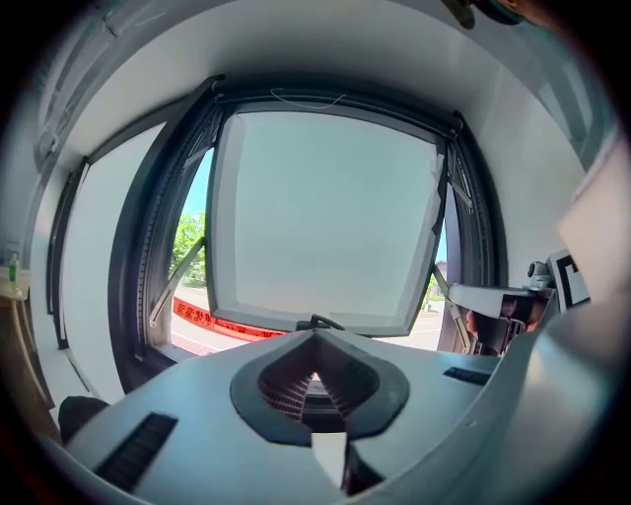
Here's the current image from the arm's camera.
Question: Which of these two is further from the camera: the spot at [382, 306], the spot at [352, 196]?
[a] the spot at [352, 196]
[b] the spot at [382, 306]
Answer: b

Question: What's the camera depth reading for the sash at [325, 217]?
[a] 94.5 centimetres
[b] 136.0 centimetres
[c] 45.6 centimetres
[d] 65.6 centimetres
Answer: c

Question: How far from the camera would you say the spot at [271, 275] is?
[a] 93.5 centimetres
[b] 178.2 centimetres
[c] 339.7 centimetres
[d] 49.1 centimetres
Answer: d

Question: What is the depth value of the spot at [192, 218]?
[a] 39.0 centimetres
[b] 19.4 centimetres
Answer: a

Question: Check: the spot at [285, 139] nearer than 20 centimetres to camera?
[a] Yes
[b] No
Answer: b

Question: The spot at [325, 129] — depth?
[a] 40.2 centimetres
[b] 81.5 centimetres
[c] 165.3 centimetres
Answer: a

